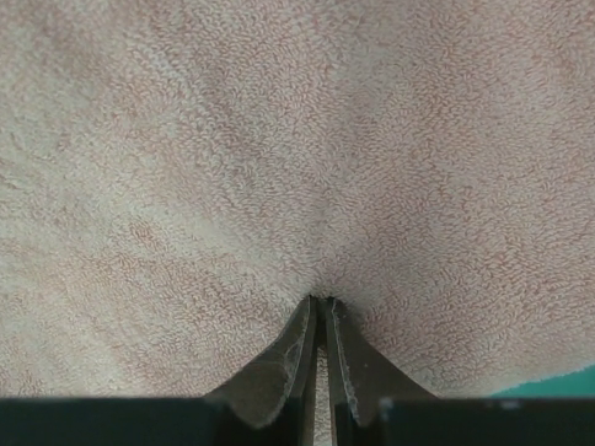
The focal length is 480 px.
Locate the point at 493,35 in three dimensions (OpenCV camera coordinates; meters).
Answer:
(0.046, -0.044, 0.111)

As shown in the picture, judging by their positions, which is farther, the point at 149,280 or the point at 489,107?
the point at 149,280

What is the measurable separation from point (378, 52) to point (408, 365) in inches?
3.60

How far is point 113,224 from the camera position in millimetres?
138

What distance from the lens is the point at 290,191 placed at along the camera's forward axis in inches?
5.02

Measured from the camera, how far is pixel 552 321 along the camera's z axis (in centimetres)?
13.2

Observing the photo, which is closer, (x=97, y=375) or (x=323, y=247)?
(x=323, y=247)

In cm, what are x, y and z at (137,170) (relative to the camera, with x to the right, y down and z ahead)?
(-4.2, -1.4, 13.1)

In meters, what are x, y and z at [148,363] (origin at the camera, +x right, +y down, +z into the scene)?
(-0.048, 0.045, 0.155)

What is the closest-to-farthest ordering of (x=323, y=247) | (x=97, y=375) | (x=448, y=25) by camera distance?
(x=448, y=25) → (x=323, y=247) → (x=97, y=375)

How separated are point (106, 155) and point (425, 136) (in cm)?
8.4

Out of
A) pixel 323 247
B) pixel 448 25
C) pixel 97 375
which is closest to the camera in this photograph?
pixel 448 25

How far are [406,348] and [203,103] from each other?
0.298 feet

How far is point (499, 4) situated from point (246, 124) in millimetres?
65

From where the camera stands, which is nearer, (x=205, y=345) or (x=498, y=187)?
(x=498, y=187)

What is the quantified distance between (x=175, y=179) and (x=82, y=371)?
79mm

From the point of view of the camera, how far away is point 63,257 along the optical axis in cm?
14.5

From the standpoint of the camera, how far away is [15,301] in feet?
0.497

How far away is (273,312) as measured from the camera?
0.474 feet

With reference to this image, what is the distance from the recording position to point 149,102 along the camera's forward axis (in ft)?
0.409

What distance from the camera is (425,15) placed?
0.111 m

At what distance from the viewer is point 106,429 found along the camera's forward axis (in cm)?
3.4
